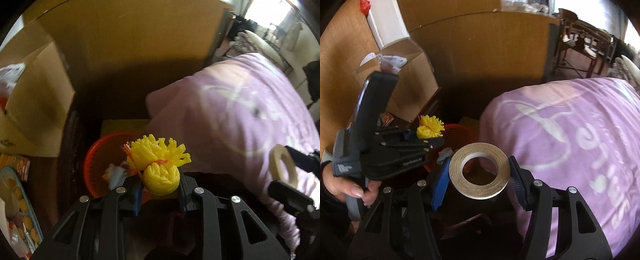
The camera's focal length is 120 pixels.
Need depth of the orange bin at [93, 158] from the camera.
=> approx. 31.7cm
Need depth of the yellow foam scrap at [160, 168] from the camera.
=> approx. 8.3cm
Need depth of the point at [149, 36] from the camera.
=> approx. 22.4cm
